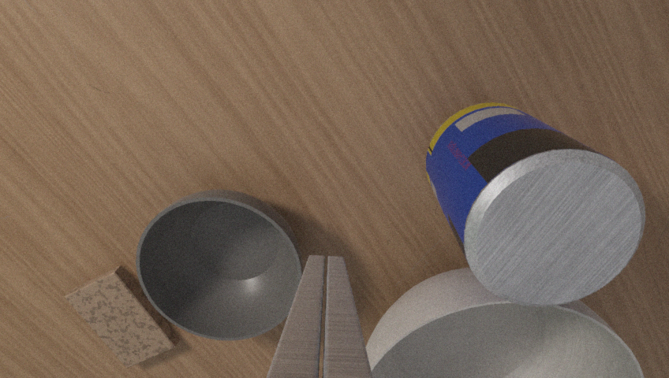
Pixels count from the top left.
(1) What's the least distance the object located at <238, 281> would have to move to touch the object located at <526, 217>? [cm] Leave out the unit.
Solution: 9
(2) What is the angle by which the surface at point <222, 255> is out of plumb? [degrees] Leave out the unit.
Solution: 90
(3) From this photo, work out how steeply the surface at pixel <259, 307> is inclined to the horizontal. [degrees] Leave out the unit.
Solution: 65
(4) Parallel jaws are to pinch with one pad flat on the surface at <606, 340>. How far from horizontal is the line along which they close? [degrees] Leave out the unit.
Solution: 12
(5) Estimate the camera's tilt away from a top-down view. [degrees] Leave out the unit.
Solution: 21
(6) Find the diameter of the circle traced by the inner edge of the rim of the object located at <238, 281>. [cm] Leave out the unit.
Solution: 10
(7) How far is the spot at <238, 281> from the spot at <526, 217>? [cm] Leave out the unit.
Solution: 21
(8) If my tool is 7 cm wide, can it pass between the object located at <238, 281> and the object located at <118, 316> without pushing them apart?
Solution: no
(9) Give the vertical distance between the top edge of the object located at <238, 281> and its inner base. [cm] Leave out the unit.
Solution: 4
